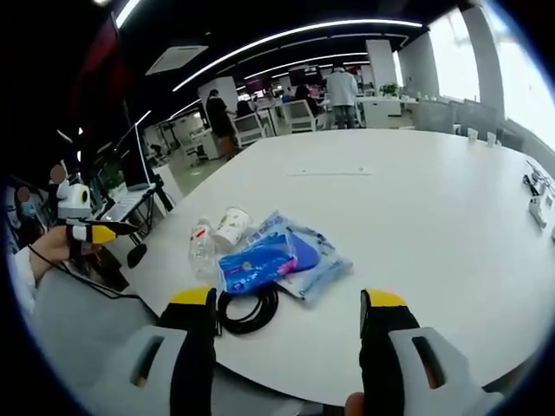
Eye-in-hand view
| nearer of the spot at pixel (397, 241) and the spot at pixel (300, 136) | The spot at pixel (397, 241) |
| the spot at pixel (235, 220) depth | 15.6 inches |
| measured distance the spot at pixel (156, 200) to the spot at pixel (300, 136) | 66.8 inches |
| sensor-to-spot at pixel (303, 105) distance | 94.1 inches |
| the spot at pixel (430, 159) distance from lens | 20.3 inches |
